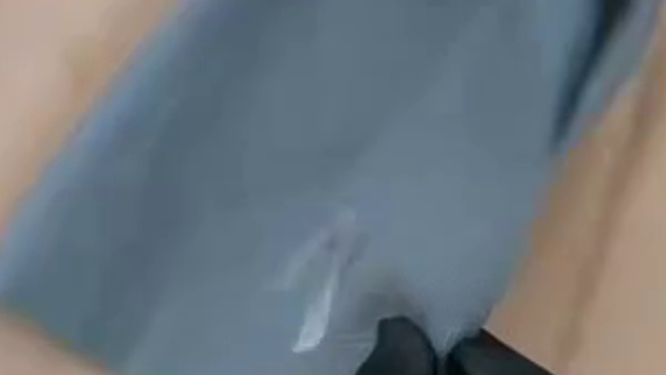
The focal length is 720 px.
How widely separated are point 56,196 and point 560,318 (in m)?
0.171

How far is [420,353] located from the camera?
8.8 cm

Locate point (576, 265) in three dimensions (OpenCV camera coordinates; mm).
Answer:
(86, 28, 249)

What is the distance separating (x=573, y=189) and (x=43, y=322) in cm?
18.6

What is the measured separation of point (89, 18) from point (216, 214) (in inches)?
3.64

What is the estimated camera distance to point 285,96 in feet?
0.825

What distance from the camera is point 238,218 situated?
0.237 m

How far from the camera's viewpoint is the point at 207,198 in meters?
0.238

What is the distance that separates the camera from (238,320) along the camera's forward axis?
0.224 m

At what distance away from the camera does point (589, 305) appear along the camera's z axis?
0.244m

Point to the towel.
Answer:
(356, 94)

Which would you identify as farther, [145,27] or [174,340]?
[145,27]

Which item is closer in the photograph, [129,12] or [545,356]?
[545,356]

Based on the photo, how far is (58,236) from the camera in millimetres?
228

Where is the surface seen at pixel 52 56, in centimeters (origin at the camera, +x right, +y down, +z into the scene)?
(-9.9, -4.6, 26.2)

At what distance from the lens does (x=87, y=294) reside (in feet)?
0.737

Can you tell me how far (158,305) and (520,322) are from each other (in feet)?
0.391
